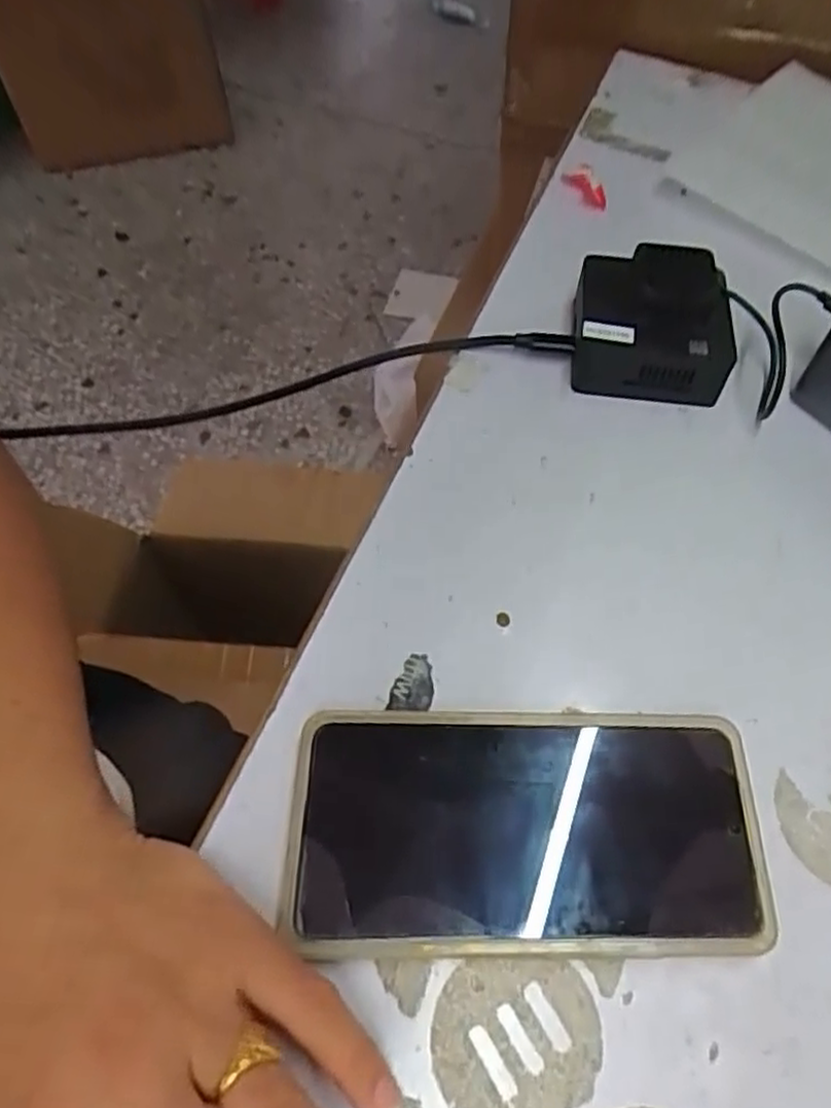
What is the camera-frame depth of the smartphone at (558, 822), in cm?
26.8
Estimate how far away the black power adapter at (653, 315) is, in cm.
38.5
